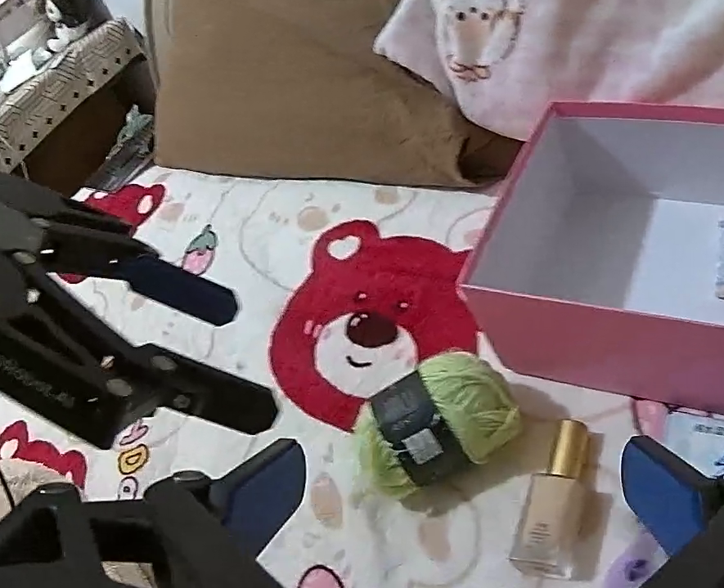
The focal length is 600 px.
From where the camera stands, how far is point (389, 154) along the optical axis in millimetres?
641

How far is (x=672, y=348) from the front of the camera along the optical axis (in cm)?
33.1

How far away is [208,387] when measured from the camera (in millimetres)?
197

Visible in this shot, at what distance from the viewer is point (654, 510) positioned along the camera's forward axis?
0.10m

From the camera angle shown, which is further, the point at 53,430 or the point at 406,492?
the point at 53,430

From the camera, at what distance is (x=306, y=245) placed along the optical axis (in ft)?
2.21

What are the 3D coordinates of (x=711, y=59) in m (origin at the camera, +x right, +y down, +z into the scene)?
(0.275, -0.196, 0.410)

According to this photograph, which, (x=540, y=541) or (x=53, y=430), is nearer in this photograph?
(x=540, y=541)

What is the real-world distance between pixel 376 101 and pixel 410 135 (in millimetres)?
60

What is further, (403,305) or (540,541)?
(403,305)

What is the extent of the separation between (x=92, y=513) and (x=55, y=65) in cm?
159.7

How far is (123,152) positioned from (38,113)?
1.569 ft

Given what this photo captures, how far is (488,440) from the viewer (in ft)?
1.32

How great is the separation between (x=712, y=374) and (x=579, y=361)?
96 mm

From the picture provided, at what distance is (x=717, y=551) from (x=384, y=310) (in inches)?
19.83

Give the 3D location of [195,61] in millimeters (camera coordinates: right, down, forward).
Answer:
(-255, -340, 836)

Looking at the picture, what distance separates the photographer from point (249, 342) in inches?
24.11

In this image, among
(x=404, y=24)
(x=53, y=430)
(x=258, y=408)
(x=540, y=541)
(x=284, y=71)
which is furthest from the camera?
(x=284, y=71)

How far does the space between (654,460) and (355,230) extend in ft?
1.84

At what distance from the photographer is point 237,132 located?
2.621 feet

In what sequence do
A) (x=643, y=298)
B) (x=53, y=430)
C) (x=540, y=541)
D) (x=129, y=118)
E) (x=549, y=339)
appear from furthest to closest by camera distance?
(x=129, y=118) > (x=53, y=430) > (x=643, y=298) > (x=549, y=339) > (x=540, y=541)

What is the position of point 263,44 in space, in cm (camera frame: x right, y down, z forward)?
(-13.4, -31.6, 72.9)

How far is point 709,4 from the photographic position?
0.38 meters
